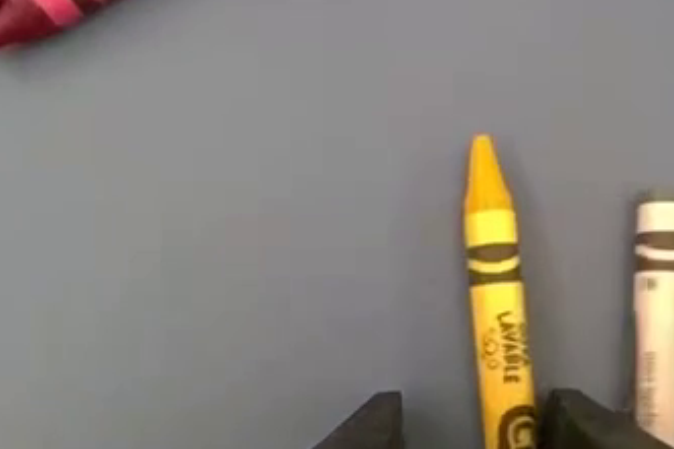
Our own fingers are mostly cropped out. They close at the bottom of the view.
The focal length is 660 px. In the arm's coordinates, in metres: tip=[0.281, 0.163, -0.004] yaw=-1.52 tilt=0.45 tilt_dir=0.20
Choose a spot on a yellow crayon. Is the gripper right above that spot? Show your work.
Yellow crayon: pixel (500, 431)
Spot straight below the gripper: (479, 428)
Gap right in the picture: about 0.003 m
Gap up in the picture: about 0.000 m
Picture right, in the arm's axes = (cos(yaw), sin(yaw)) = (cos(-1.52), sin(-1.52)) = (0.051, -0.999)
Picture up, in the arm's axes = (-sin(yaw), cos(yaw)) = (0.999, 0.051)
Move = gap right * picture right + gap up * picture up = 0.003 * (0.051, -0.999) + 0.000 * (0.999, 0.051) = (0.000, -0.003) m
New position = tip + move = (0.281, 0.163) + (0.000, -0.003) = (0.281, 0.160) m
Length of the move = sqrt(0.000^2 + (-0.003)^2) = 0.003 m
Lined up (within 0.02 m)? 0.003 < 0.02, so yes
